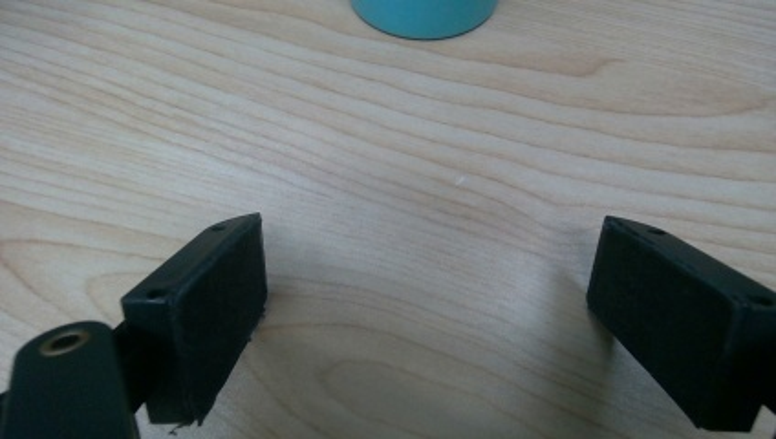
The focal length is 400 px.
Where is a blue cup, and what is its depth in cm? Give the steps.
Pixel: (410, 19)
Edge pixels: (363, 20), (485, 20)
Span in pixels = 485 - 363 = 122 px
Physical span: about 4.4 cm
Depth = focal length * physical span / span in pixels = 400 * 4.4 / 122 = 14.4 cm
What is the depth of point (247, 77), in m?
0.136
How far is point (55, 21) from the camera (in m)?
0.151
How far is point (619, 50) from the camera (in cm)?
14.0
